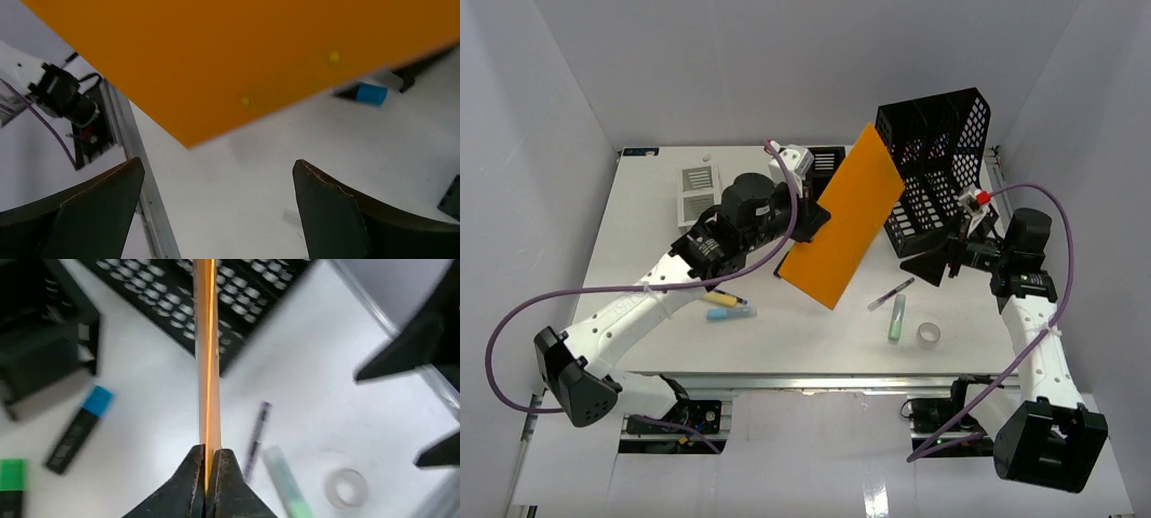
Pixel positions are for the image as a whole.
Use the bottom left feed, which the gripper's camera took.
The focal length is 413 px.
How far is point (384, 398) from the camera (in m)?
0.610
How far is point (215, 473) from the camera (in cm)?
11.4
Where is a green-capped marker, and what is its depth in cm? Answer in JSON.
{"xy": [10, 490], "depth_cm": 39.6}
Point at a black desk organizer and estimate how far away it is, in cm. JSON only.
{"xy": [1, 292], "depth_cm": 38.5}
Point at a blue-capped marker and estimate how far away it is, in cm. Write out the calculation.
Position in the image: (78, 429)
Endpoints: (52, 470), (106, 388)
Span in the image = √((106 − 52)² + (470 − 388)²) = 98 px
True span ≈ 10.4 cm
Distance from the camera = focal length × true span / span in the image = 413 × 10.4 / 98 = 43.8 cm
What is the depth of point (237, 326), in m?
0.560
